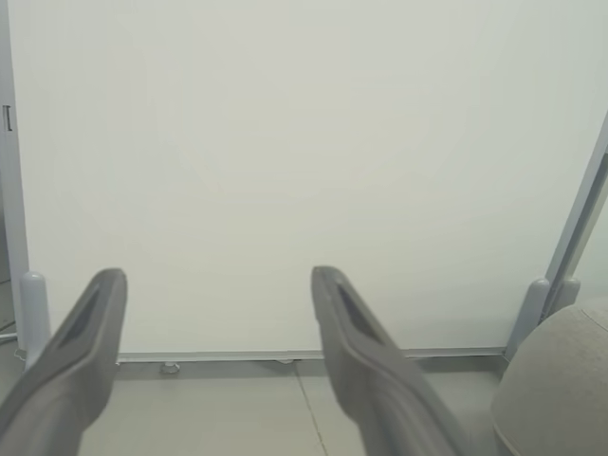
The picture puts the surface at 375,100 at a depth of 28.7 inches.
The depth of the surface at 111,127 is 24.6 inches.
The depth of the surface at 268,349 is 34.7 inches.
The camera sees the surface at 496,307 at a depth of 39.3 inches.
Along the optical axis, the surface at 466,270 lies beyond the surface at 202,74 by 11.7 inches.
From the look of it, the surface at 466,20 is 28.3 inches from the camera.
The surface at 202,74 lies at a distance from the surface at 111,127 of about 5.9 inches.
